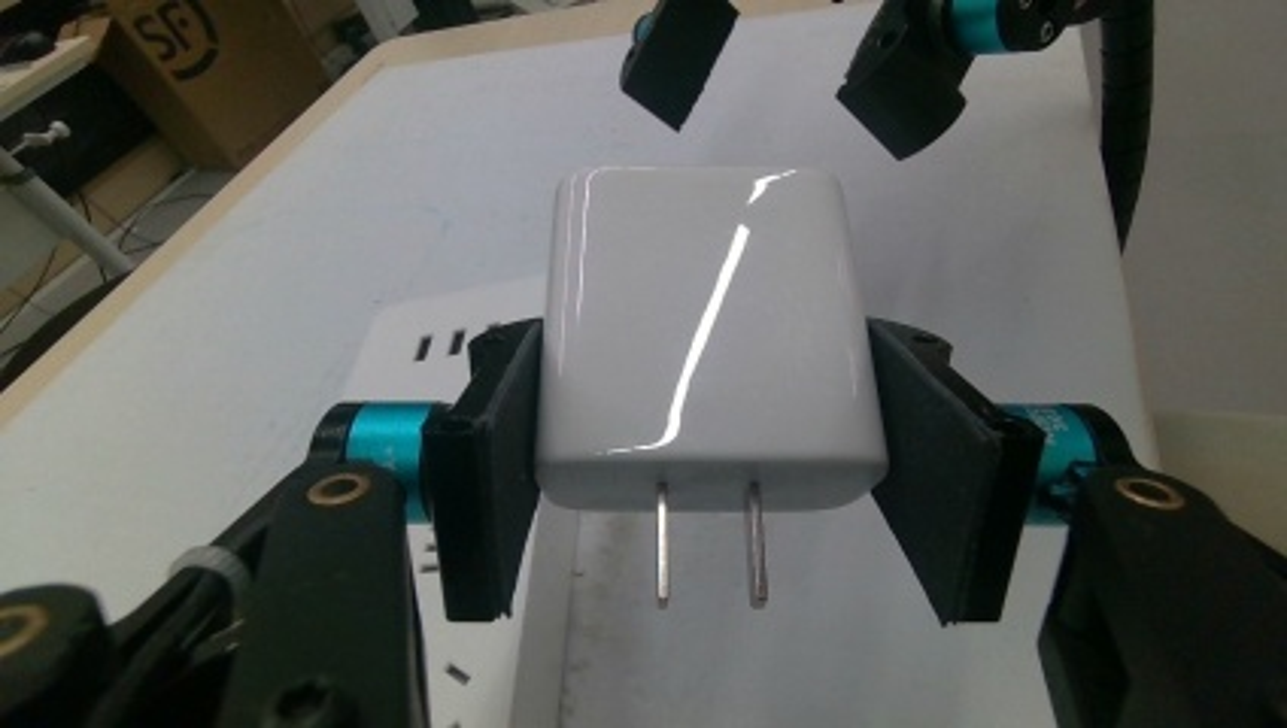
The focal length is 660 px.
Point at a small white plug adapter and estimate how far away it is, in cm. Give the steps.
Location: (708, 377)
Edges: (544, 339), (866, 339)
Apparent size = 866 - 544 = 322 px
Real size: about 4.7 cm
Distance from the camera = focal length * real size / apparent size = 660 * 4.7 / 322 = 9.6 cm
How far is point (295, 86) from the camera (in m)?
2.40
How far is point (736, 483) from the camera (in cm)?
9.2
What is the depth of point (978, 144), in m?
0.29
